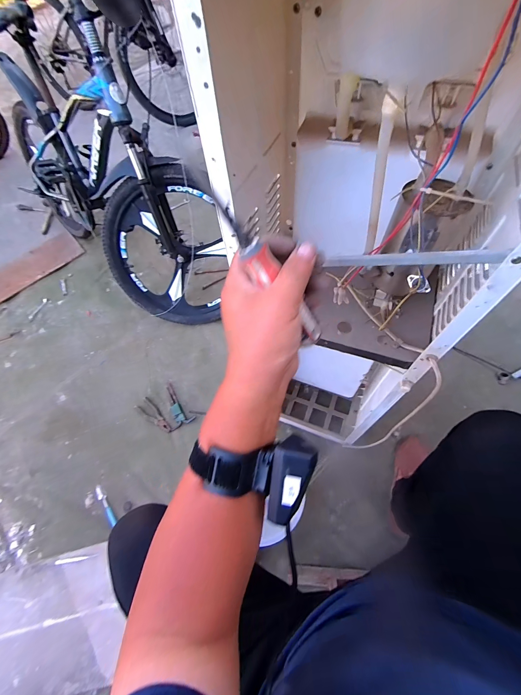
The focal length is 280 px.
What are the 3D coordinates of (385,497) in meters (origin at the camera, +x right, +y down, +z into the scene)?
(0.352, 0.422, 0.782)

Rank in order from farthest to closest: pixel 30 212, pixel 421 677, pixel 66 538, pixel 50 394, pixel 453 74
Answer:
pixel 30 212 > pixel 50 394 > pixel 66 538 > pixel 421 677 > pixel 453 74

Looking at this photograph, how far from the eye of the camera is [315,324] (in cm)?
26.7

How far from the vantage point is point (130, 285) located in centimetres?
103.6

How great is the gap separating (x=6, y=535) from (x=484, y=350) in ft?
5.585

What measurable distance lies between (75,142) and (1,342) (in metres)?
0.886

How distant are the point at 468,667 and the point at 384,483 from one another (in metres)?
0.542

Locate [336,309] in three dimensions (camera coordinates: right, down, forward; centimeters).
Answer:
(12.1, -6.1, 44.1)

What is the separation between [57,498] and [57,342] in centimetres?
61.8

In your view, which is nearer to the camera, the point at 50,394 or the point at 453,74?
the point at 453,74

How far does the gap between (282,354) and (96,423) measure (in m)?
1.035

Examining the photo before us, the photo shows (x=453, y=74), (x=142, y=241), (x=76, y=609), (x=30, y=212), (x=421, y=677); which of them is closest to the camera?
(x=453, y=74)

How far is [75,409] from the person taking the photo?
1032mm

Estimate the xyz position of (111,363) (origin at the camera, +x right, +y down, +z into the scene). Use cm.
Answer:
(-59.5, 6.4, 110.6)

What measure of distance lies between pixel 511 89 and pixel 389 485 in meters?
0.845

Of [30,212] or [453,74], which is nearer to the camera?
[453,74]

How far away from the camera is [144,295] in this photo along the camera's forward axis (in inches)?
41.99

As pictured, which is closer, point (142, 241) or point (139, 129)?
point (139, 129)

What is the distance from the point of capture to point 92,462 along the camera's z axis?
3.123ft

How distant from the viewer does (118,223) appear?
3.025 feet

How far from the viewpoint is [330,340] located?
0.436 m

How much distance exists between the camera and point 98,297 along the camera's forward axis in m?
1.279

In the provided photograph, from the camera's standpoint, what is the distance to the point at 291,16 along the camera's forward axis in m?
0.316
